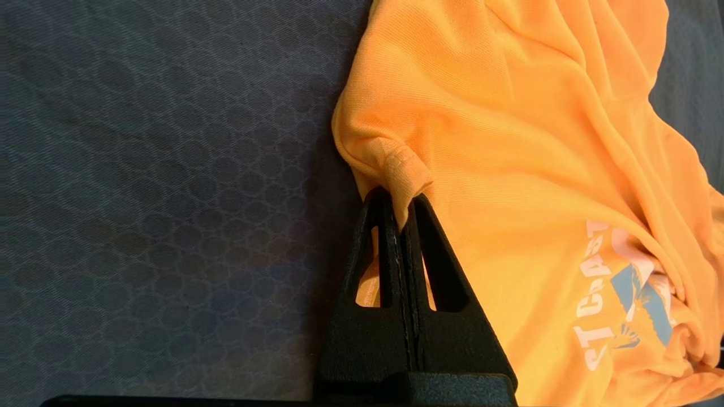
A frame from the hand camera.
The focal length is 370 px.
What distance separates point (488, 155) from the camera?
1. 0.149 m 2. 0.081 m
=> 1
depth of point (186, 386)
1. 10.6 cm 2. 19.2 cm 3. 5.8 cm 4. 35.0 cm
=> 1
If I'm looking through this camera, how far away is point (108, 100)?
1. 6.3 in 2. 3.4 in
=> 2
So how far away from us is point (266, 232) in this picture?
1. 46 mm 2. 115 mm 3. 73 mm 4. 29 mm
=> 2
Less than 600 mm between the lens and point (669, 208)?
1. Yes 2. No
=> 1
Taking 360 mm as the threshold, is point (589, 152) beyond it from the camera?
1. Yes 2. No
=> 2
